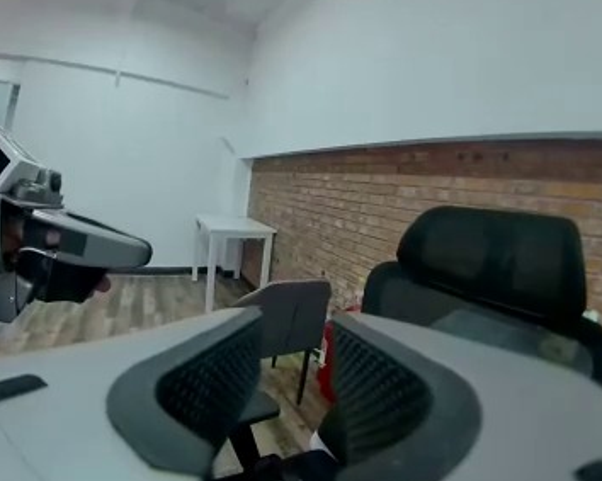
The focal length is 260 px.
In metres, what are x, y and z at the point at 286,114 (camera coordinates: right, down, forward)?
(-0.109, -0.953, 1.797)

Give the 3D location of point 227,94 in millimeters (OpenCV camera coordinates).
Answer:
(-812, -1563, 2427)

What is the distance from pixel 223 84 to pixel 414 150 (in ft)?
7.446

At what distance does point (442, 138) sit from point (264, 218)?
1.783 metres

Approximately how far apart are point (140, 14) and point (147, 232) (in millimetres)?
2272

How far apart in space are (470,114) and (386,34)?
637 mm

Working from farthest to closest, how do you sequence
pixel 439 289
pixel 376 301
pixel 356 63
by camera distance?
pixel 356 63, pixel 376 301, pixel 439 289

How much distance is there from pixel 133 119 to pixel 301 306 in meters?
2.370

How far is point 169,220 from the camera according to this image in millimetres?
2472

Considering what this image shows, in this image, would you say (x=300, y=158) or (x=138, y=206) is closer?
(x=300, y=158)

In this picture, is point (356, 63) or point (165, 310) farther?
point (165, 310)

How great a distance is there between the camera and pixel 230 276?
9.451 feet

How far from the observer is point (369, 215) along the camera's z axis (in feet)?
4.439

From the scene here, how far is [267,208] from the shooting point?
2339mm

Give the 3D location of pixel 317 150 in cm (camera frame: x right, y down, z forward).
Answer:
(10.3, -55.9, 153.4)

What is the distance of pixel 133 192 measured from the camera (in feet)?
7.304

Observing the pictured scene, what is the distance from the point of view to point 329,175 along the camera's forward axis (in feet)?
5.317

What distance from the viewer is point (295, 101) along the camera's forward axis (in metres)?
1.694

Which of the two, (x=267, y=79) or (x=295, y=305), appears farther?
(x=267, y=79)

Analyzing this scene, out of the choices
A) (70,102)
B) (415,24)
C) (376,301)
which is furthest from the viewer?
(70,102)

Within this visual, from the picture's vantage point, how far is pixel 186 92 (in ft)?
7.253

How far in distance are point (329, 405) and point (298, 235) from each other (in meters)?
1.124

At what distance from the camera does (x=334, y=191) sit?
5.193ft
